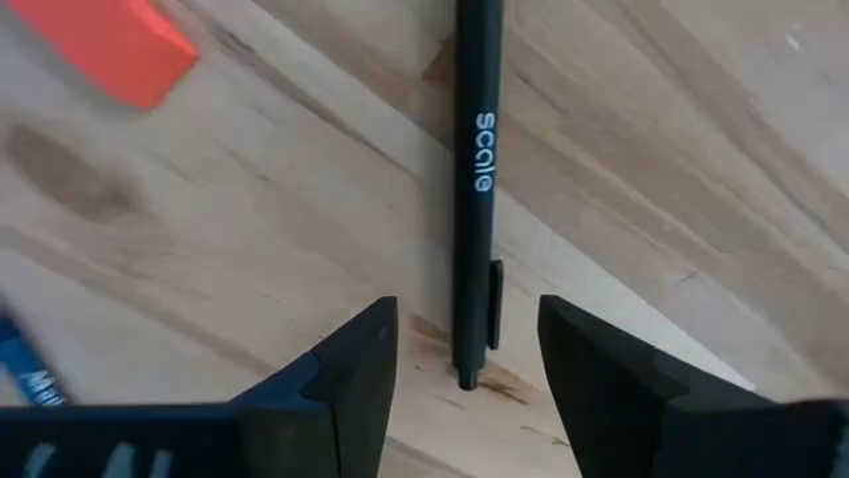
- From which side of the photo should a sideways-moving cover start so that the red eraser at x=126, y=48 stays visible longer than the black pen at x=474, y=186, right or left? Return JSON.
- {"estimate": "right"}
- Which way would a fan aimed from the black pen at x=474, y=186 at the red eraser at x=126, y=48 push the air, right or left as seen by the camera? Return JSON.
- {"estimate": "left"}
